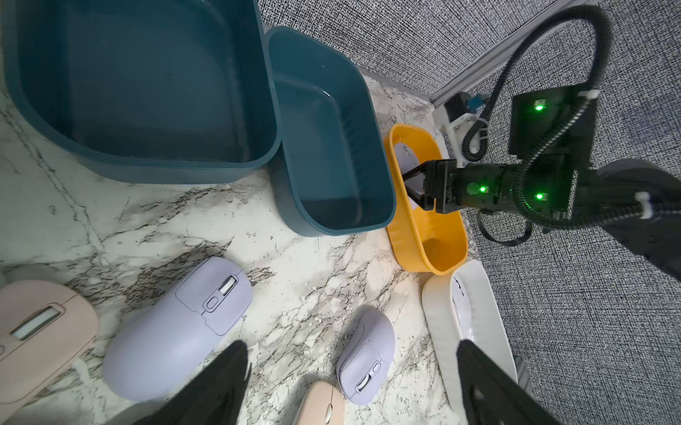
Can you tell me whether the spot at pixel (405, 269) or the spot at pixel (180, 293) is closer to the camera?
the spot at pixel (180, 293)
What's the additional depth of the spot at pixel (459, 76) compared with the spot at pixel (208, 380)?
22.7in
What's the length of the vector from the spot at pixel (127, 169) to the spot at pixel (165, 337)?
4.4in
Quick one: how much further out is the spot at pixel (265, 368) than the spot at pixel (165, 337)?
2.5in
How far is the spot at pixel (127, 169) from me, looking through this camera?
6.4in
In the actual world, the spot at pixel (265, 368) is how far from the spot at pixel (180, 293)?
4.3in
